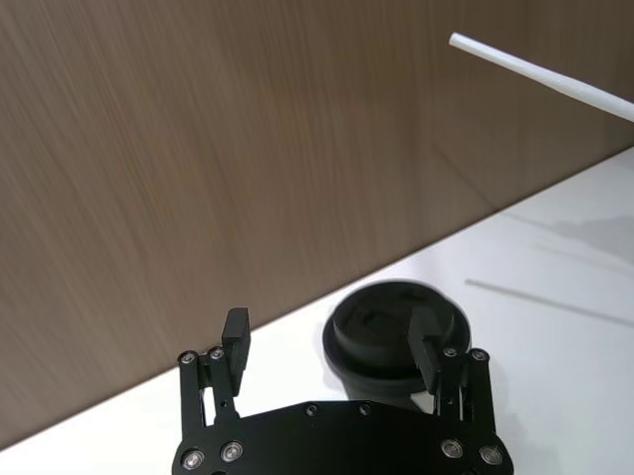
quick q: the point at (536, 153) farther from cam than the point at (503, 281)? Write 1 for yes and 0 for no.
1
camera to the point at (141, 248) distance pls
About 0.348 meters from the camera.
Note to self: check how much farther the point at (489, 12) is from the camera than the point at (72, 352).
It's 0.068 meters deeper.
